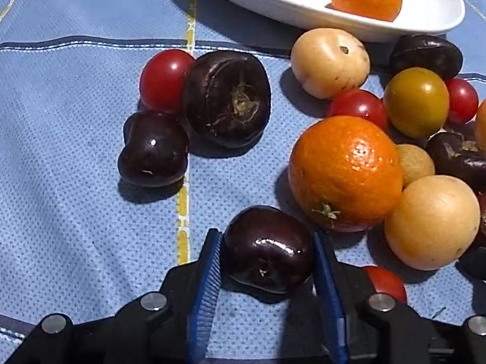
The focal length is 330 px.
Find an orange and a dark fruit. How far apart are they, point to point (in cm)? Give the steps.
Orange: pixel (344, 164), depth ≈ 11.2 cm
Dark fruit: pixel (266, 252), depth ≈ 10.6 cm
Difference in the image plane ≈ 3.9 cm
Depth difference = 11.2 − 10.6 = 0.6 cm
Straight-line distance = √(difference in the image plane² + depth difference²) = √(3.9² + 0.6²) = 3.9 cm
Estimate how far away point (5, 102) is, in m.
0.144
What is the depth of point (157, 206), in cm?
13.3
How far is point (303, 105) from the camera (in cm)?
17.4
